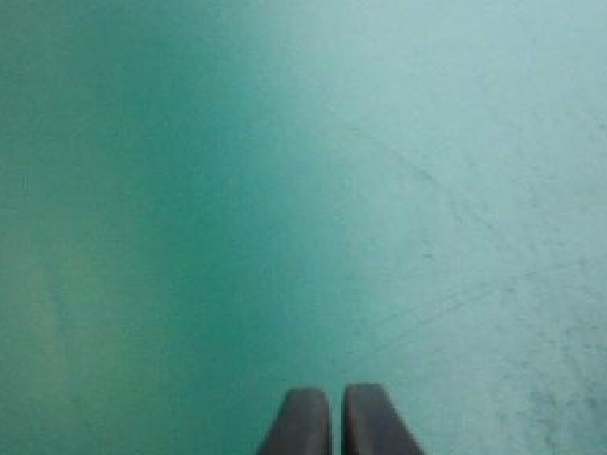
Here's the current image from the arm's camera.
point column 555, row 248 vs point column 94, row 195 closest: Point column 555, row 248
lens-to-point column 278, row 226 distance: 0.43 m
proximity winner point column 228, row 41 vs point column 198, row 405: Point column 198, row 405
